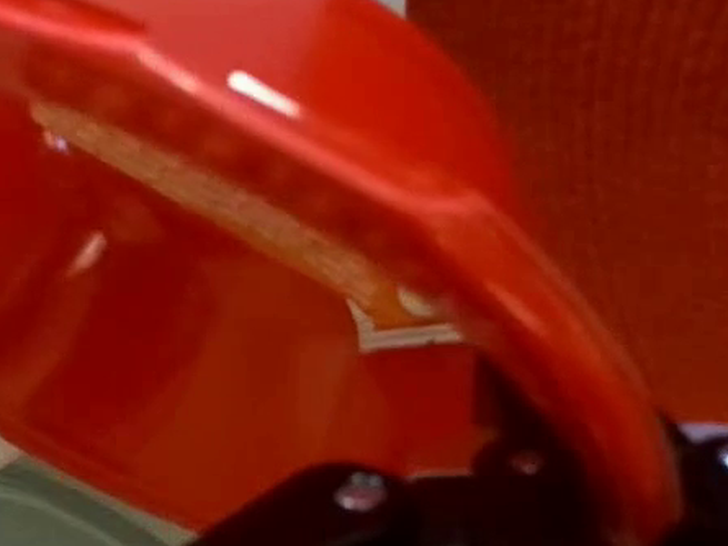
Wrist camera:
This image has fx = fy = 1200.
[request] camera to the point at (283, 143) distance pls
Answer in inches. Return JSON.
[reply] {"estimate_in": 3.9}
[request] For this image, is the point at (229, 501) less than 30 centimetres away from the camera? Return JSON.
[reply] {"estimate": true}
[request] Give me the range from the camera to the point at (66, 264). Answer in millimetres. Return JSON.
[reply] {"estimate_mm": 209}
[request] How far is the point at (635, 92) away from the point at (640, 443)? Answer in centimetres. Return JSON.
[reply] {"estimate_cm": 15.1}
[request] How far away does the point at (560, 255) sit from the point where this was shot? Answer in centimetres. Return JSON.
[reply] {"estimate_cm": 29.3}
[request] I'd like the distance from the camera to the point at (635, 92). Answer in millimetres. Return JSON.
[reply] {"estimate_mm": 256}
